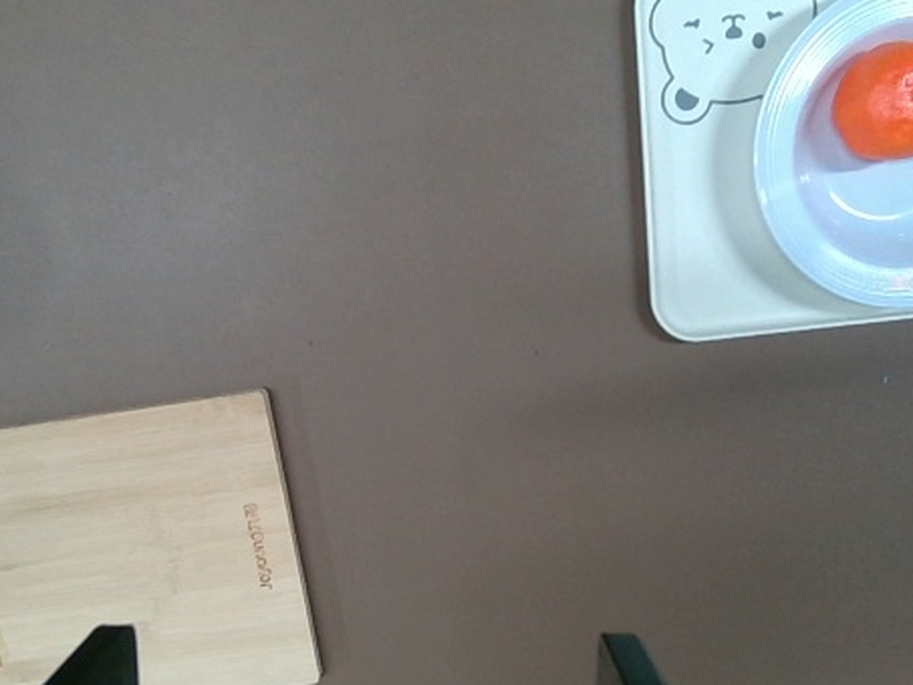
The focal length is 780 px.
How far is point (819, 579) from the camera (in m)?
0.613
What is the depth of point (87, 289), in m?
0.572
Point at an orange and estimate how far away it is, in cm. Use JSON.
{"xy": [897, 97], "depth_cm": 50.2}
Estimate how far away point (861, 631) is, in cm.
62.1
